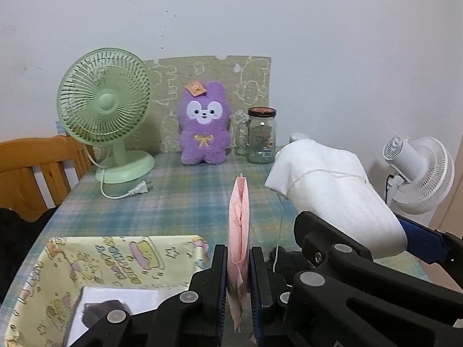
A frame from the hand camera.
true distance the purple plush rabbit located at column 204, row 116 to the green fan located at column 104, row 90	25.6 cm
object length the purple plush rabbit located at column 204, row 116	18.2 cm
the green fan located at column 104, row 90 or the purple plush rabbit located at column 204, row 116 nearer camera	the green fan
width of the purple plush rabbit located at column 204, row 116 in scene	12.6 cm
